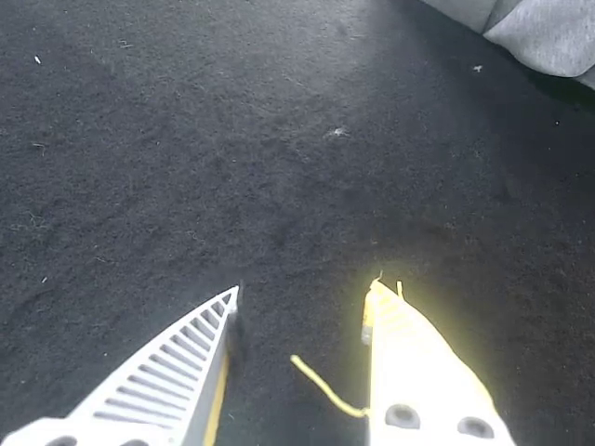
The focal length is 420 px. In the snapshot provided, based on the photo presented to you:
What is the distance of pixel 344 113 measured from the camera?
0.293 meters

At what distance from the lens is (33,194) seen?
0.216 meters

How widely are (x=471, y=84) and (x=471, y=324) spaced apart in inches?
8.33

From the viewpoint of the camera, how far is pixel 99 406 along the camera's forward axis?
7.8 cm

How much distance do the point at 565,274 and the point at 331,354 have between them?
6.08 inches

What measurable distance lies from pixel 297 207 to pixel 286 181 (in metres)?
0.019

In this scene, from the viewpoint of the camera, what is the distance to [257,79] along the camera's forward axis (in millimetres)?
297

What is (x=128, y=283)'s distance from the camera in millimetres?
198

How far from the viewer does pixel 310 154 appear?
0.870 ft

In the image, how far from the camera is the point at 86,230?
209 millimetres

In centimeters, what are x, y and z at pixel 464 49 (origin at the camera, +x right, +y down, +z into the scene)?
(15.4, -14.6, 37.0)

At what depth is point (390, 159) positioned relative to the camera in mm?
276

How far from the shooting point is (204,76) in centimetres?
28.9

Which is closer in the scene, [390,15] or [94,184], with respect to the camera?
[94,184]

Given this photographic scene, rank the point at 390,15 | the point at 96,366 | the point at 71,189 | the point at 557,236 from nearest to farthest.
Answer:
the point at 96,366 < the point at 71,189 < the point at 557,236 < the point at 390,15

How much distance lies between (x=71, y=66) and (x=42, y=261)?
142 millimetres

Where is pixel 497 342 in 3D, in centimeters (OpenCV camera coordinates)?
(10.6, 6.3, 21.5)

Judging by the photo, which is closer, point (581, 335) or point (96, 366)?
point (96, 366)

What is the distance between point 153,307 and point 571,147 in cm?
31.6

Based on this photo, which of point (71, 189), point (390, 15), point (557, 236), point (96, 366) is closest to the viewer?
point (96, 366)

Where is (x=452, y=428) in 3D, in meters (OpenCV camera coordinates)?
(0.029, 0.037, 0.074)

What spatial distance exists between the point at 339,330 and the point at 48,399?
12.6 centimetres
